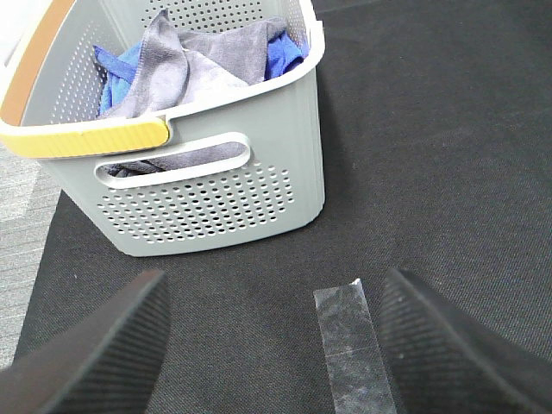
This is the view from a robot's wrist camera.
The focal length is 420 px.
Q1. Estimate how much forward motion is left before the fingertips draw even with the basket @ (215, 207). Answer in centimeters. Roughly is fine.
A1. 25

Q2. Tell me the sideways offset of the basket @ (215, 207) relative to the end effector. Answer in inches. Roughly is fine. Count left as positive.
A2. 2

